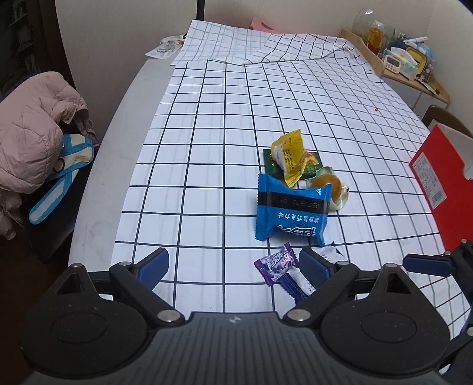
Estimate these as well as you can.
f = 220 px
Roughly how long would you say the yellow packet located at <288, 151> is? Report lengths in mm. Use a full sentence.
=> At full length, the yellow packet located at <288, 151> measures close to 59mm.
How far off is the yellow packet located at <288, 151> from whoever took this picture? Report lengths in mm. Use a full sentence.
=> The picture puts the yellow packet located at <288, 151> at a depth of 247mm.
